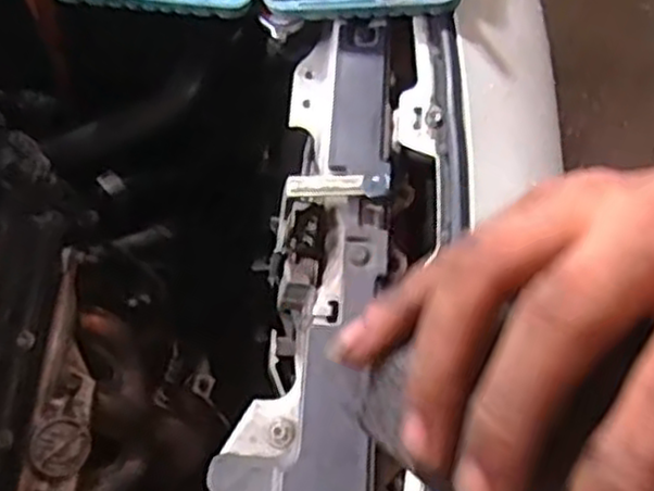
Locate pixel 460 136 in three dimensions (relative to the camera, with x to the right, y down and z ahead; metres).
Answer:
(0.109, -0.089, 0.635)

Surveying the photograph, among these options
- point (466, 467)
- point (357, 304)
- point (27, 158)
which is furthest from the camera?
point (27, 158)

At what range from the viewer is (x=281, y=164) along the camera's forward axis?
817 mm

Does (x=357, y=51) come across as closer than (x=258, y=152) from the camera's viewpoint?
Yes

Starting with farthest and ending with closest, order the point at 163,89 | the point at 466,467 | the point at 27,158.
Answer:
the point at 163,89
the point at 27,158
the point at 466,467

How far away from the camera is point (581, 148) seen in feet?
4.870

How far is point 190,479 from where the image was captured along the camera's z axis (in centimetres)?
86.5

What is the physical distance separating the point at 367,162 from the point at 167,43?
1.099ft

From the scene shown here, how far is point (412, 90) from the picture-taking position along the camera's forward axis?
665mm

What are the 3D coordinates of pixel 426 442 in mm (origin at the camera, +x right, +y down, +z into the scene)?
(24, 46, 189)

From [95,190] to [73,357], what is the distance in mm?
219

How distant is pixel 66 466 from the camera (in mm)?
718

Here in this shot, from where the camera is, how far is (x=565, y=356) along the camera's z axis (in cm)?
16.8

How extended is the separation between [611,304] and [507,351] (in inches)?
0.98

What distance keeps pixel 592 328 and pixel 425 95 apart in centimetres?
51.7

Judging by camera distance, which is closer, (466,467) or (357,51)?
(466,467)

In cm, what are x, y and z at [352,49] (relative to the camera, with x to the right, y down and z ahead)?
(2.4, -17.6, 70.2)

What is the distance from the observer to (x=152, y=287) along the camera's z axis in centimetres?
95.6

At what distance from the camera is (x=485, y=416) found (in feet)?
0.578

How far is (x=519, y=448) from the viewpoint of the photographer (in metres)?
0.173

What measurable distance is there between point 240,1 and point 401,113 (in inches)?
6.75

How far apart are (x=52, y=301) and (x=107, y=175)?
201 mm

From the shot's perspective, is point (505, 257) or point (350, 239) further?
point (350, 239)
